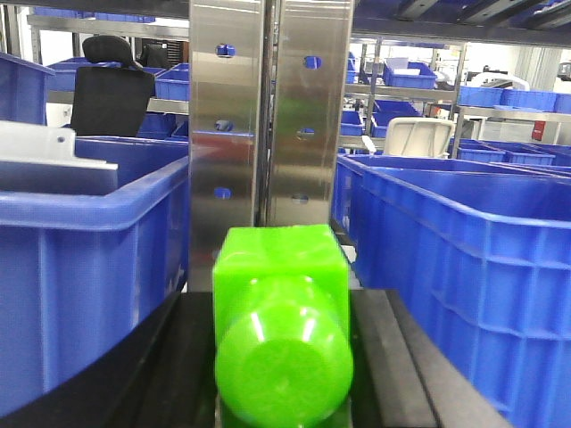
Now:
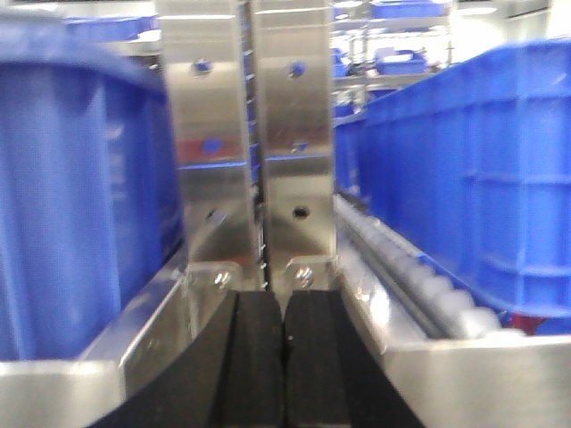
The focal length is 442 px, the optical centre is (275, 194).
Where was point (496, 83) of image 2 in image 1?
[467, 239]
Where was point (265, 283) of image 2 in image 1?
hidden
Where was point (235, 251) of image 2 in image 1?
hidden
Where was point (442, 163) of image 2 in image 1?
[419, 271]
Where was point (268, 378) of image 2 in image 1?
on the gripper
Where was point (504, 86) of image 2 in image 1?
[473, 244]
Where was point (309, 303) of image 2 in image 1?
on the gripper
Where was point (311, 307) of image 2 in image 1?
on the gripper
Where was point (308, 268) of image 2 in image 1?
hidden
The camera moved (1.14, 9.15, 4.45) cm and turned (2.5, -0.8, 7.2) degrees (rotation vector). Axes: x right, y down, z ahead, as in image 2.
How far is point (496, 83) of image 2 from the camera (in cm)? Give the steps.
In image 1: (467, 239)
Lens distortion: small
With the camera's turn undone = (467, 239) rotated by (-2.5, 0.8, -7.2) degrees = (481, 234)
Shift in y = 234 - 83 = 151 px
Pixels from centre = 234 - 194 = 40 px
Depth = (focal length * move down - pixels from centre * move ahead) / shift = (442 * 9.15 - 40 * 4.45) / 151 = (4044.3 - 178) / 151 = 3866.3 / 151 = 25.6 cm
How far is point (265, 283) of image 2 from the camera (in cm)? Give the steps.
In image 1: hidden, so can't triangulate
Estimated depth: about 32.3 cm
